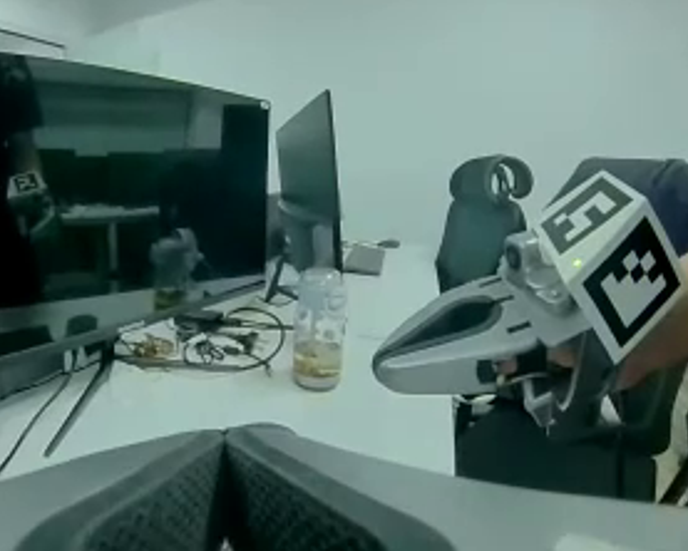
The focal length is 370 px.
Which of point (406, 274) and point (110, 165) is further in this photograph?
point (406, 274)

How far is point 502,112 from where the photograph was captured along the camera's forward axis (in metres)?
2.49

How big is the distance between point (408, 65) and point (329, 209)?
2.32 m

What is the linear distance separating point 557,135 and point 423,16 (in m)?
1.23

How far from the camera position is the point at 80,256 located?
38.0 cm

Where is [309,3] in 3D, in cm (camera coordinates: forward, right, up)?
(245.5, -15.3, 205.3)

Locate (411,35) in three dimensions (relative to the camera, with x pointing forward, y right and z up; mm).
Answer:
(2440, 556, 1668)

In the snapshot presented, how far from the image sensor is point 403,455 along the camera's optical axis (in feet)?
1.48

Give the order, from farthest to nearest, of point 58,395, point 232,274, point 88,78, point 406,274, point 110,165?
point 406,274 > point 232,274 > point 58,395 > point 110,165 > point 88,78

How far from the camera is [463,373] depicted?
0.777 feet

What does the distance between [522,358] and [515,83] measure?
2.81m

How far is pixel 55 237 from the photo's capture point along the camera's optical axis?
345 mm

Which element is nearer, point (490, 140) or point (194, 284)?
point (194, 284)

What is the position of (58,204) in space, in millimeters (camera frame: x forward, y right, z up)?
(339, -321, 80)

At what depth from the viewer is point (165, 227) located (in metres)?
0.49

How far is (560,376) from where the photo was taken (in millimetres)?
235

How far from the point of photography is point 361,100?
256.7 cm

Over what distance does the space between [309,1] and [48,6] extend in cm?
231.0

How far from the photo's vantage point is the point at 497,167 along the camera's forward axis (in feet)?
4.16

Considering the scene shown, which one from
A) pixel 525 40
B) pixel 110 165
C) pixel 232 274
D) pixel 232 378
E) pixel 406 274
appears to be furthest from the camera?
pixel 525 40

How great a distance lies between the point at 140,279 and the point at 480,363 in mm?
437

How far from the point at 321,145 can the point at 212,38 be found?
2.73 metres

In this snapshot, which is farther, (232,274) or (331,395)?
(232,274)
